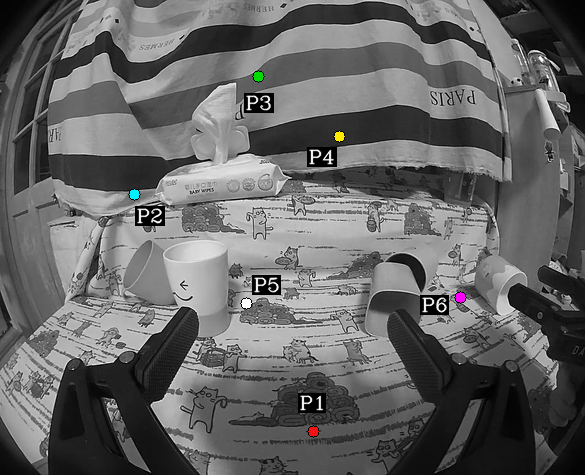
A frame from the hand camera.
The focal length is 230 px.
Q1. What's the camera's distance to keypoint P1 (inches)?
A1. Depth: 5 in.

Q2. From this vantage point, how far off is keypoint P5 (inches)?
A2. 13 in or so.

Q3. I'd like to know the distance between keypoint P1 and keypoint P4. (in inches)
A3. About 17 in.

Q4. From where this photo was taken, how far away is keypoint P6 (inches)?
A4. Close to 12 in.

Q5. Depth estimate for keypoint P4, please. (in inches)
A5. Looks like 15 in.

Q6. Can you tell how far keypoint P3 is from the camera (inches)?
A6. 13 in or so.

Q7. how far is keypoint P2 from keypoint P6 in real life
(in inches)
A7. Approximately 25 in.

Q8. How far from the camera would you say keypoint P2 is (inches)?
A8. 13 in, roughly.

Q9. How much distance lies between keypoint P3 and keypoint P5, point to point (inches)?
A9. About 16 in, straight-line.

